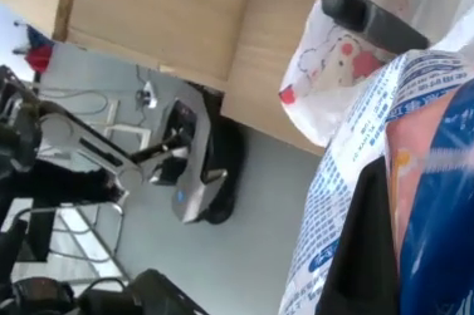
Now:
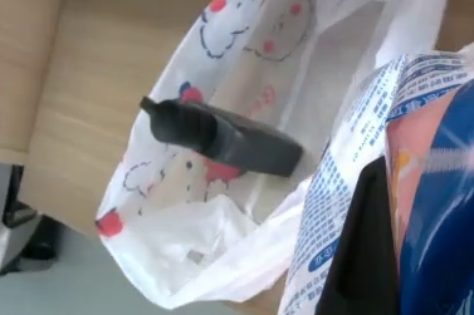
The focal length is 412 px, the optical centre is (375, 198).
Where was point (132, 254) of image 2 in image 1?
[301, 113]
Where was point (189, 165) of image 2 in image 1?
[341, 63]
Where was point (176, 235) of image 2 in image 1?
[331, 109]
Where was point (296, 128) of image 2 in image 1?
[423, 27]
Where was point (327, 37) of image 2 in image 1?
out of view
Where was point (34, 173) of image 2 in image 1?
[232, 94]
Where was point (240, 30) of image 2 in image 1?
out of view
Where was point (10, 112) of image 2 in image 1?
[219, 50]
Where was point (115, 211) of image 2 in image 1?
[291, 87]
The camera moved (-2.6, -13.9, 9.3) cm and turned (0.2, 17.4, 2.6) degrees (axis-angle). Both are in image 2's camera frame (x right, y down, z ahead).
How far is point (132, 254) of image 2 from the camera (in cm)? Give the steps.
Match in image 1: (301, 113)
Lens distortion: small
Without the rotation = (301, 113) rotated by (-0.2, -17.4, -2.6) degrees = (156, 112)
Disparity in y = 112 - 254 = -142 px
Pixels from centre = 112 - 198 = -86 px
Depth = (focal length * move down - pixels from centre * move ahead) / disparity = (412 * (-13.9) - (-86) * 9.3) / (-142) = (-5726.8 - (-799.8)) / (-142) = -4927 / (-142) = 34.7 cm
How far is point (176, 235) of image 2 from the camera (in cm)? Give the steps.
Match in image 1: (331, 109)
Lens distortion: small
Without the rotation = (331, 109) rotated by (-0.2, -17.4, -2.6) degrees = (192, 108)
Disparity in y = 108 - 235 = -127 px
Pixels from centre = 108 - 198 = -90 px
Depth = (focal length * move down - pixels from centre * move ahead) / disparity = (412 * (-13.9) - (-90) * 9.3) / (-127) = (-5726.8 - (-837)) / (-127) = -4889.8 / (-127) = 38.5 cm
